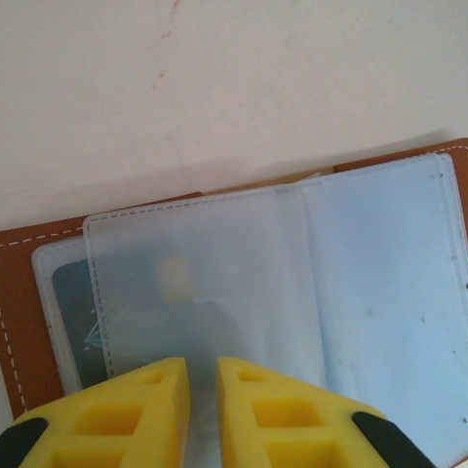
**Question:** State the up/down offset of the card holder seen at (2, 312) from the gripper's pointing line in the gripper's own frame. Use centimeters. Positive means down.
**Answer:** -1.7

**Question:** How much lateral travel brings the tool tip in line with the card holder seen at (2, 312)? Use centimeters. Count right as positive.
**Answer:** -4.6

